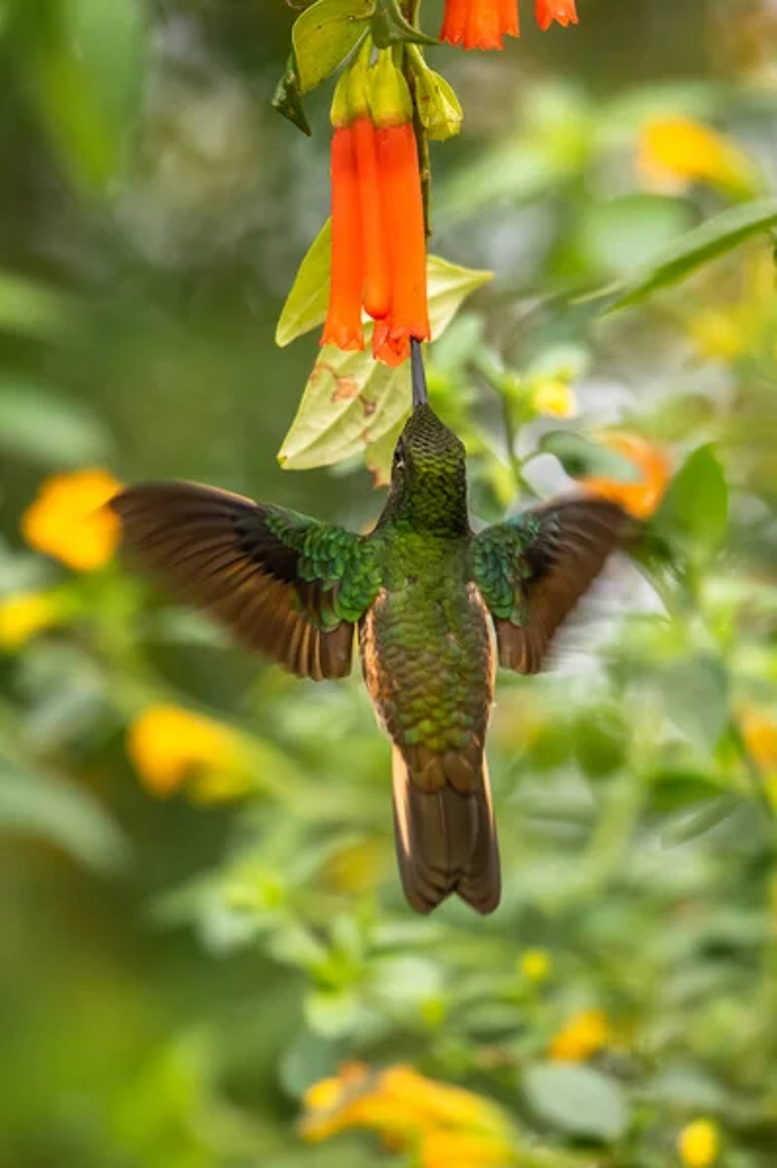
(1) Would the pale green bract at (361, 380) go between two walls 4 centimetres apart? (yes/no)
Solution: Yes
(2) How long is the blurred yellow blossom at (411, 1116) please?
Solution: Approximately 5.0 centimetres
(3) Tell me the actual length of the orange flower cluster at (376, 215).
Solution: Approximately 5.0 centimetres
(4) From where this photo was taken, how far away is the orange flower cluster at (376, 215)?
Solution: Approximately 42.5 centimetres
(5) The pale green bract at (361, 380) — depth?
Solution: Approximately 45.9 centimetres
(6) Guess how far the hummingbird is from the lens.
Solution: Approximately 51.4 centimetres
